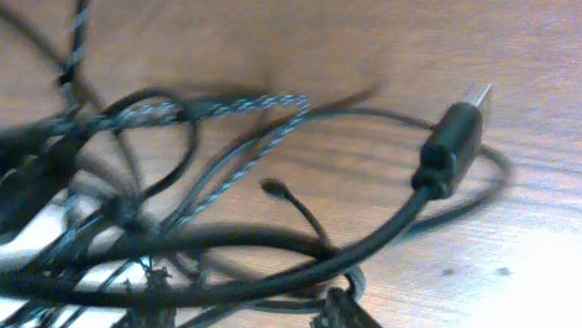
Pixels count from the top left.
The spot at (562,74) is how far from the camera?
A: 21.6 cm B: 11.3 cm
A
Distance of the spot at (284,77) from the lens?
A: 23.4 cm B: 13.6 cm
A
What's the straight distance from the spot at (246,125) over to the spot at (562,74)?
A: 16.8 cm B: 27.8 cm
A
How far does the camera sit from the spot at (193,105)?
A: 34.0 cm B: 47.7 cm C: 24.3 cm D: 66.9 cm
C
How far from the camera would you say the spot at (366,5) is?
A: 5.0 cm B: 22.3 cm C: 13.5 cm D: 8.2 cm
B
